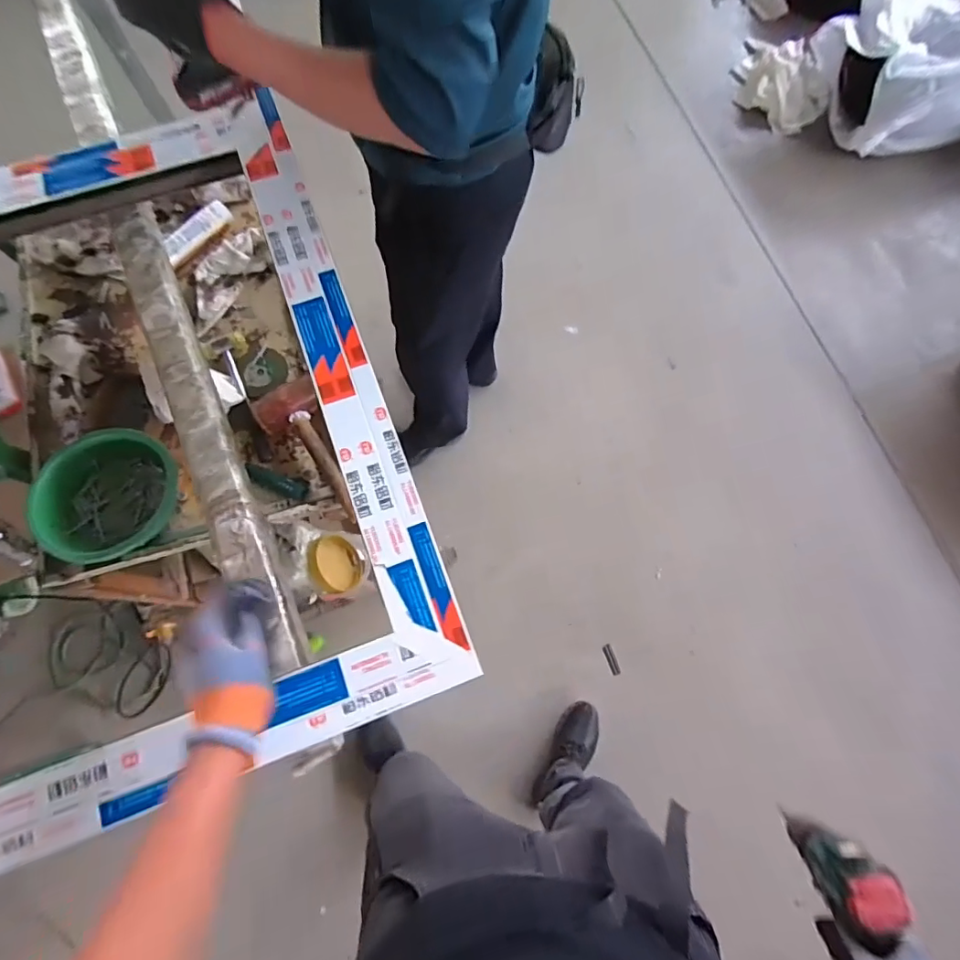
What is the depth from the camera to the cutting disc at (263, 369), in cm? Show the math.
Edge pixels: (242, 379), (286, 360)
Real span across the line of sight ≈ 9.4 cm
Span in pixels = √((286 − 242)² + (379 − 360)²) = 48 px
Focal length ≈ 510 px
Depth = focal length × real span / span in pixels = 510 × 9.4 / 48 = 99.9 cm
